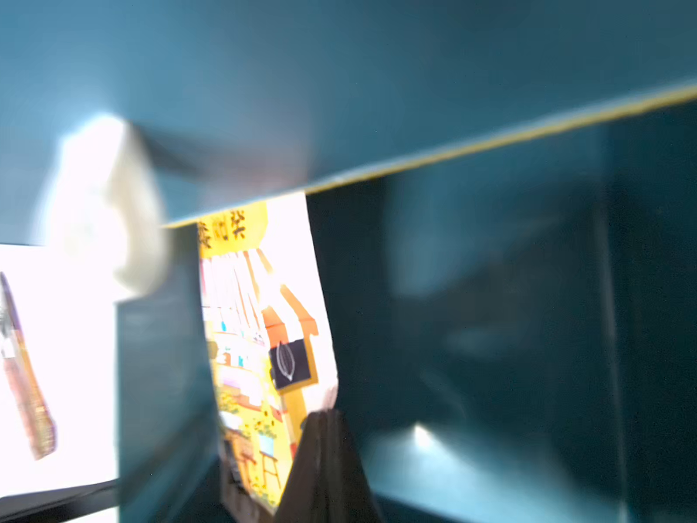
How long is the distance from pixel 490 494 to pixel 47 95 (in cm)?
16.8

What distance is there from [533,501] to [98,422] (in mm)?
307

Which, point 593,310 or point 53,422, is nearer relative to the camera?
point 593,310

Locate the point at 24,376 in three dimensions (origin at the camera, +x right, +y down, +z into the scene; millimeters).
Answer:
(-356, 118, 288)

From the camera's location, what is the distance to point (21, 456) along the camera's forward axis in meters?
0.280

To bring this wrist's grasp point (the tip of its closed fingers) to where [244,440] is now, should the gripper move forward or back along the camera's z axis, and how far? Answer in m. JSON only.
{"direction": "forward", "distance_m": 0.033}

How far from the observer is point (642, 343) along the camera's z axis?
10.5 centimetres

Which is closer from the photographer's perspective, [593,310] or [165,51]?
[165,51]

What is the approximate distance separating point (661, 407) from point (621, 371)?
0.042 ft

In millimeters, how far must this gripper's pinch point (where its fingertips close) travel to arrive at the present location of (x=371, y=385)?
47

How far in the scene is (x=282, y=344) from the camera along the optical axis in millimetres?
111

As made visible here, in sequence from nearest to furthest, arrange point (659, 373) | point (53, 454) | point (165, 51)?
point (165, 51) < point (659, 373) < point (53, 454)

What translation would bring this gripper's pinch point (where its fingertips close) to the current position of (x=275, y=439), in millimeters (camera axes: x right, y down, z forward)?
(-21, 16, 20)

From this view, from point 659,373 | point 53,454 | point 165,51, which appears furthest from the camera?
point 53,454

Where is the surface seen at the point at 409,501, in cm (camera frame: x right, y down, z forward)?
(2.6, 9.7, 13.0)

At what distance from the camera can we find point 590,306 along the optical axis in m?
0.111

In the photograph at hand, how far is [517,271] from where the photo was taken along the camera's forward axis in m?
0.119

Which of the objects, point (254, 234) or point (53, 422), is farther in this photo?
point (53, 422)

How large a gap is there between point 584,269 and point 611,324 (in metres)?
0.019

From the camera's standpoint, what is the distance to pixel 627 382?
0.349 ft

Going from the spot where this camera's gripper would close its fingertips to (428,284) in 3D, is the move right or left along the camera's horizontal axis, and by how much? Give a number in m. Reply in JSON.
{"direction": "right", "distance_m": 0.043}

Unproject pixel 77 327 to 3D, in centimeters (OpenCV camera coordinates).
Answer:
(-25.4, 5.7, 25.0)

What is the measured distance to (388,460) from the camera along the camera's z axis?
0.134 meters

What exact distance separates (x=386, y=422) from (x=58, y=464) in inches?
13.10

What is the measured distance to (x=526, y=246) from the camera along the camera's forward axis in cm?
11.8

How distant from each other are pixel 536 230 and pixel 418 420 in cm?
8.6

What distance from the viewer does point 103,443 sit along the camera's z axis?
226 mm
